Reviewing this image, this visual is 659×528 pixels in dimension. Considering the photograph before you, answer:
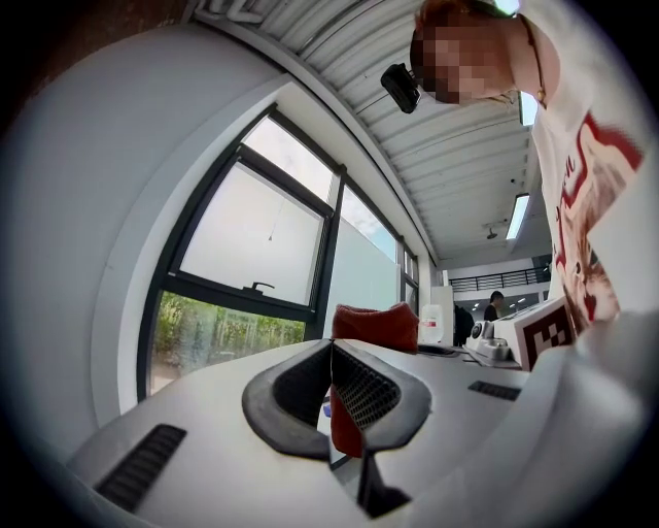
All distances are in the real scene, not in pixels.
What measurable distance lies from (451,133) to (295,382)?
233.7 centimetres

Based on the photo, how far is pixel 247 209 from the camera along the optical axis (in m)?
0.89

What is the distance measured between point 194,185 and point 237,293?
56.7cm

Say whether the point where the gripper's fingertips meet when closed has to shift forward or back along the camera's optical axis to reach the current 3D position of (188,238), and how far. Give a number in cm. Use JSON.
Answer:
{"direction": "forward", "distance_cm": 46.4}

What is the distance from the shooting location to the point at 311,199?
1.17m

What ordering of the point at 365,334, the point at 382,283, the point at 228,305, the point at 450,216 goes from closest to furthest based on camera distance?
the point at 365,334 < the point at 228,305 < the point at 382,283 < the point at 450,216

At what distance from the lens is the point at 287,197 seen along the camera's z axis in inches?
43.70

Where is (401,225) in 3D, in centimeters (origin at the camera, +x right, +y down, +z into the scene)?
(121.0, -56.0, 253.3)

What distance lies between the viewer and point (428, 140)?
4.594ft

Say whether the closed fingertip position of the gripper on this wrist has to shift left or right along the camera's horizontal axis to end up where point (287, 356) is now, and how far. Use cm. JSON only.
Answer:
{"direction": "left", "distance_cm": 3.3}

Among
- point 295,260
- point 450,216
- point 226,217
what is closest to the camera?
point 226,217

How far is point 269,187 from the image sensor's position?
1019 millimetres

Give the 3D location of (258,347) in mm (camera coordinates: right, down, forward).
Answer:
(-426, 530, 807)

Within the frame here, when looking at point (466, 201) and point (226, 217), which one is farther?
point (466, 201)

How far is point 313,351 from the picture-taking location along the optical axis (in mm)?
87

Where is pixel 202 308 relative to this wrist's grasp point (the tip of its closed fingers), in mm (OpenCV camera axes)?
(-657, 205, 530)

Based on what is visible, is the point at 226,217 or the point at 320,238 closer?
the point at 226,217

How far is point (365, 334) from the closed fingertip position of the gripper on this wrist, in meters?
0.03

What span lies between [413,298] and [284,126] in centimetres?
326.2

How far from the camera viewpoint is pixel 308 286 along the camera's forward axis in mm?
1103

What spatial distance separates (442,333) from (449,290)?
1385 millimetres

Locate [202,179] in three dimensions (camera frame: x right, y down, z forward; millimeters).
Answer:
(-655, -397, 615)

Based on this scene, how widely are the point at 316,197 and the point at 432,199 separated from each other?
6.758ft

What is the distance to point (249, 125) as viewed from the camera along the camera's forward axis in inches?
32.55

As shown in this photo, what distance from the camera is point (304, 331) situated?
1.04m

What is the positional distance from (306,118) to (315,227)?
1.08 metres
